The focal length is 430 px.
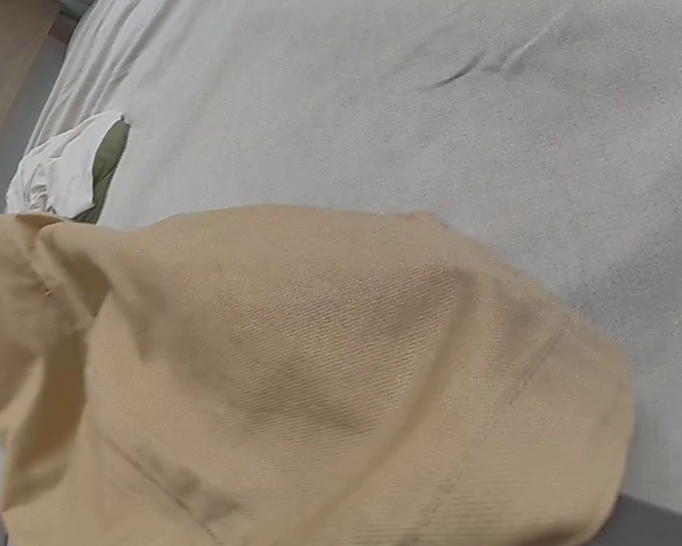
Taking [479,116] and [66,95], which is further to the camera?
[66,95]

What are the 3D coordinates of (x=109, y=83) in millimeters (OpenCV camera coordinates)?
(-337, -288, 546)

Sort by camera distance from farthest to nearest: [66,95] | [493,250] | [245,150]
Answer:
1. [66,95]
2. [245,150]
3. [493,250]

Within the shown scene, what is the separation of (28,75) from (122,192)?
976mm

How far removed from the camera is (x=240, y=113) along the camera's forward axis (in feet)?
1.021

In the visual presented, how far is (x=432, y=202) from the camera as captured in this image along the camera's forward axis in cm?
19.8

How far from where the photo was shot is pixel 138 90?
1.560 feet

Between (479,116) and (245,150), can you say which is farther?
(245,150)

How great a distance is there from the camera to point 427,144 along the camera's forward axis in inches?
8.11

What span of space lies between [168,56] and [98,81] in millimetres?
245

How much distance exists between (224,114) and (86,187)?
237 mm

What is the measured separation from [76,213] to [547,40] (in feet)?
1.571

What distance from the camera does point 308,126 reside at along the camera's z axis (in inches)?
10.30

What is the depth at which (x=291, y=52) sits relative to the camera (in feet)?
0.963

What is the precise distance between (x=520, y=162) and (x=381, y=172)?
6.9cm

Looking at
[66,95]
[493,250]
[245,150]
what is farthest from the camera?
[66,95]

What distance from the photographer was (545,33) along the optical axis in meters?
0.178

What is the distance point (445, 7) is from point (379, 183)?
0.344 ft

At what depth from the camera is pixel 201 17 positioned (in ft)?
1.376

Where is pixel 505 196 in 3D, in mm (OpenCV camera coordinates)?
(67, -28, 178)

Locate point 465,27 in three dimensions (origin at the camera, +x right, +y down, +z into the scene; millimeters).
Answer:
(71, -118, 206)

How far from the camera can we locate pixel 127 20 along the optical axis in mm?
647
